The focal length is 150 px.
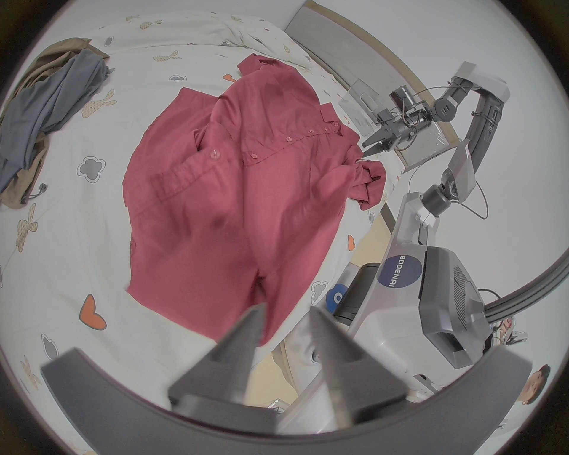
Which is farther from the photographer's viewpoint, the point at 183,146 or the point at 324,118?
the point at 324,118

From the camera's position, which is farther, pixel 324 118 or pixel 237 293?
pixel 324 118

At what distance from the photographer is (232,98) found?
20.2 cm

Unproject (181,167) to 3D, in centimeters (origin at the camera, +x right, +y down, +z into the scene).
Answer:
(-13.9, -8.2, 17.6)

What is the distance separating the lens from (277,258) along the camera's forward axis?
205 millimetres

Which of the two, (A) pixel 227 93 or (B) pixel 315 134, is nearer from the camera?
(A) pixel 227 93

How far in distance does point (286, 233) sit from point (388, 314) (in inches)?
7.10

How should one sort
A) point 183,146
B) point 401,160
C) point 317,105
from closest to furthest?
point 183,146 → point 317,105 → point 401,160

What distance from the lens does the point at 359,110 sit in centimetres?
52.5

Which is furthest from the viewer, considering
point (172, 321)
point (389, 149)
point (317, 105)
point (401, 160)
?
point (401, 160)

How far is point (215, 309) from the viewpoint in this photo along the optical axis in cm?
15.2

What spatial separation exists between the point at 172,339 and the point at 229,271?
0.358ft

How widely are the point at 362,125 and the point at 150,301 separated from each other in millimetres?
840

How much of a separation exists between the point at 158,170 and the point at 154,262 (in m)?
0.120

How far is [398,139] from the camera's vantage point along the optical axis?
0.943 feet

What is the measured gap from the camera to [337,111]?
0.519 m

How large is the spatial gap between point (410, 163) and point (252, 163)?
1064 mm

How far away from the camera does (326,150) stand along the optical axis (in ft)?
1.140

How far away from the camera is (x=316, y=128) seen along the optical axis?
355mm

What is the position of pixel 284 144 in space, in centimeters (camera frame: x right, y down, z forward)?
(0.1, -16.7, 28.2)

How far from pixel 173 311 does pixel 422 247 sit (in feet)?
1.246

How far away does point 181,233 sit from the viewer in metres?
0.161

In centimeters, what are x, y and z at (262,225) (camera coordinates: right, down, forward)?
(-3.0, -0.3, 20.6)
